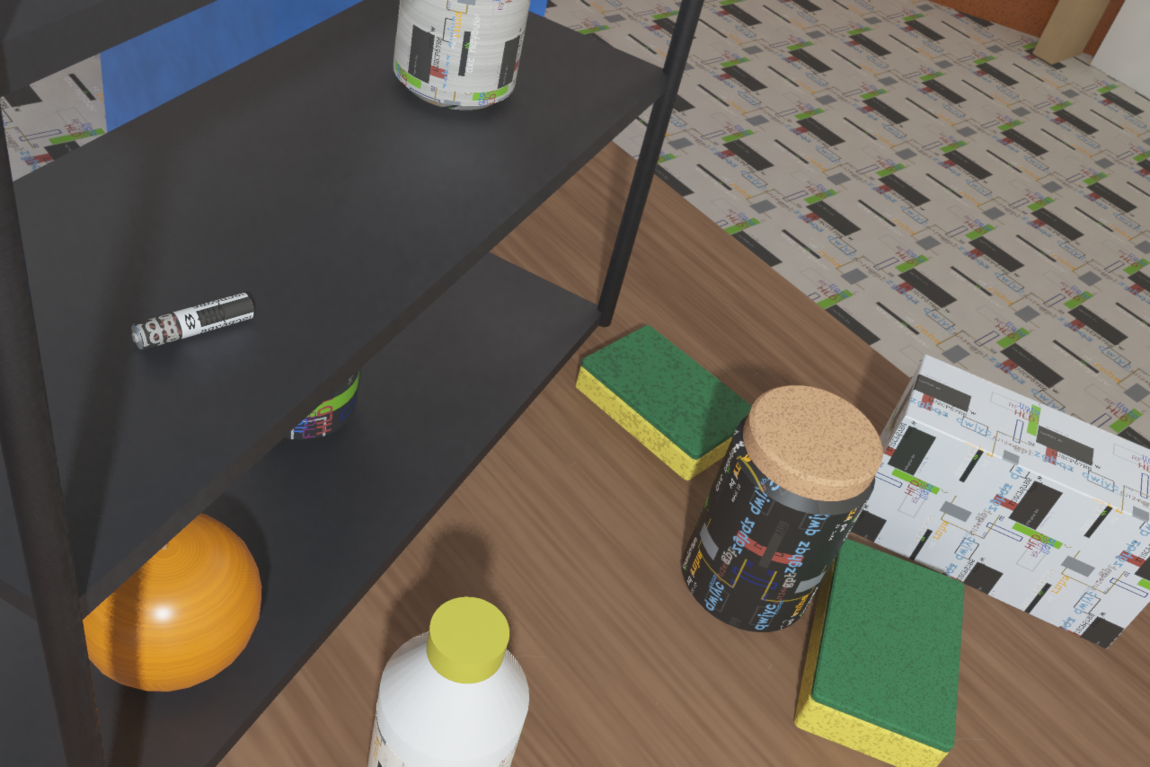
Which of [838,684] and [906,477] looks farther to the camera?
[906,477]

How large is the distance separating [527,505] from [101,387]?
0.989 ft

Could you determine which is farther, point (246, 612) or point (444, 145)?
point (444, 145)

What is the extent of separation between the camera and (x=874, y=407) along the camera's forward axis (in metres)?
0.79

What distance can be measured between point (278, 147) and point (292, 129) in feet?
0.06

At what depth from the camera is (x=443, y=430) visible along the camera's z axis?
0.68m

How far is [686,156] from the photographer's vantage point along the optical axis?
102.09 inches

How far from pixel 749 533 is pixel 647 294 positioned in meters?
0.29

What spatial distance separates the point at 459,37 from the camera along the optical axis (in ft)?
1.83

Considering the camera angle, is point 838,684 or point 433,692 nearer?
point 433,692

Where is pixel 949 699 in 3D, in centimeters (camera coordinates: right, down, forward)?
(19.1, 16.1, 58.4)

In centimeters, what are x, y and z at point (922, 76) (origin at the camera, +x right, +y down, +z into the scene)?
(95.7, -84.6, 315.4)

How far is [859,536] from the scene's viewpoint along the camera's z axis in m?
0.70

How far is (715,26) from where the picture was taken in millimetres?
3124

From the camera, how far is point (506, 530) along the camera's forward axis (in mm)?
648

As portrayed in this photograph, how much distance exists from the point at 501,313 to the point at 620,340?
0.08 m

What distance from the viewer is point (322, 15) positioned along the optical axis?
1.58 m

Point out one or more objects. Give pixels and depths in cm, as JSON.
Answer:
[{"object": "box", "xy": [1014, 501], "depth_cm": 63.8}, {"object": "sponge", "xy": [884, 658], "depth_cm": 59.5}]
